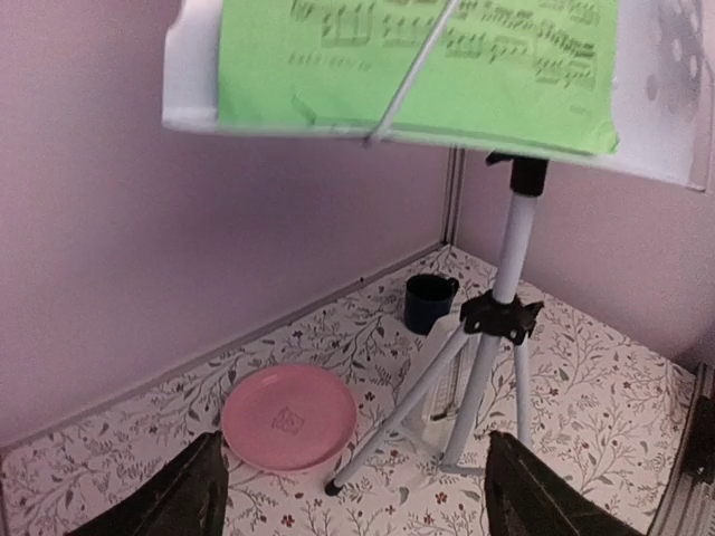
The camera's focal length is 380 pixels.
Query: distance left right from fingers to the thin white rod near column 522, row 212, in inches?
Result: right: 4.5 in
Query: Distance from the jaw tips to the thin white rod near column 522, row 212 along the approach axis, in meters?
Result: 0.175 m
